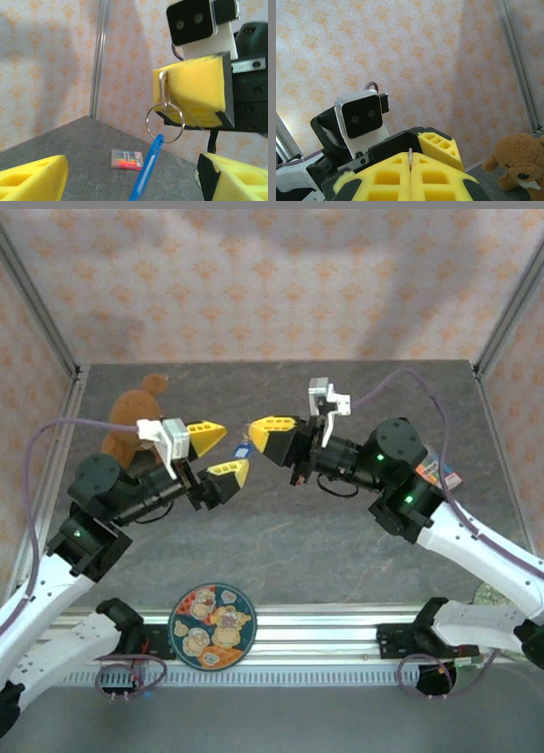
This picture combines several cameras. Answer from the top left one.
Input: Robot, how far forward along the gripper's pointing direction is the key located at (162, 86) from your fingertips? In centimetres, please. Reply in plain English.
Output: 1.8 cm ahead.
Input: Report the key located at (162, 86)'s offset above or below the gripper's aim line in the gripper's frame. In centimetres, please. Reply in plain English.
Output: Approximately 3.9 cm up.
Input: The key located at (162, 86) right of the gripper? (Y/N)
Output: Y
